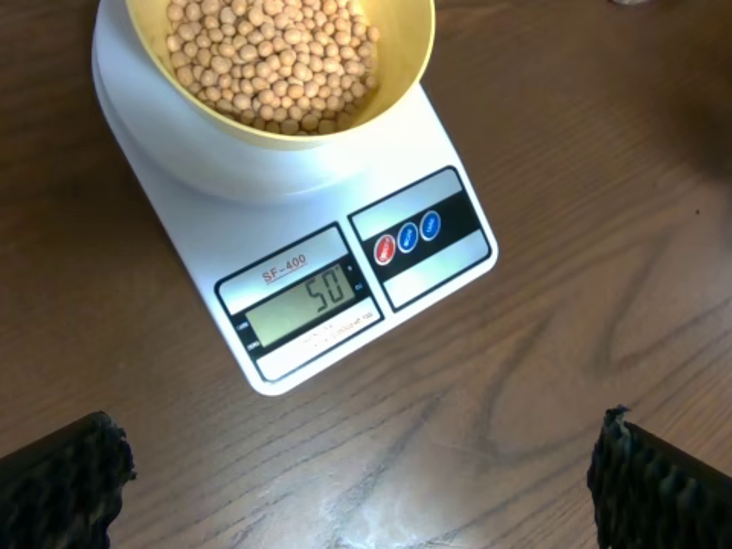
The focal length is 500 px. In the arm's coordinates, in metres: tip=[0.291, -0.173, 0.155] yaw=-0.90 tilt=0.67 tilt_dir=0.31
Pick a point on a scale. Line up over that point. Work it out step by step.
Scale: pixel (177, 168)
Going straight down, the gripper lands at: (278, 394)
Error right in the image ≈ -0.051 m
Error up in the image ≈ 0.099 m
Image right, in the arm's axes = (cos(yaw), sin(yaw)) = (cos(-0.90), sin(-0.90)) = (0.622, -0.783)
Image up, in the arm's axes = (-sin(yaw), cos(yaw)) = (0.783, 0.622)
Move = error right × image right + error up × image up = -0.051 × (0.622, -0.783) + 0.099 × (0.783, 0.622) = (0.046, 0.102) m
Goal = tip + move = (0.291, -0.173) + (0.046, 0.102) = (0.337, -0.071) m
Distance to move = √(0.046² + 0.102²) = 0.112 m
Lined up before moving (within 0.02 m)? 0.112 ≥ 0.02, so no
